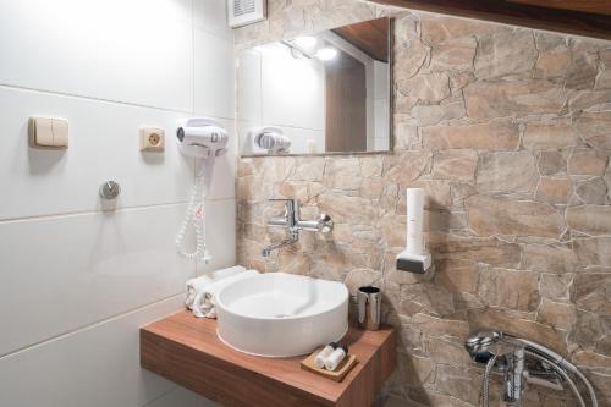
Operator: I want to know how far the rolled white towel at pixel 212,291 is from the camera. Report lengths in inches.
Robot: 52.8
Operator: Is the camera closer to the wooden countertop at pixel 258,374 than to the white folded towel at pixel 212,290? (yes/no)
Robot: Yes.
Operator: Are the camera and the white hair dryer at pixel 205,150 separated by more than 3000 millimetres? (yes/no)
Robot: No.
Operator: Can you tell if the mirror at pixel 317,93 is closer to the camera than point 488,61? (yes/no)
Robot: No.
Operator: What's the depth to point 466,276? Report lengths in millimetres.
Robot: 1175
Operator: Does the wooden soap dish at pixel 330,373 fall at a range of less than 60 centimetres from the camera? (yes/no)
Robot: No.
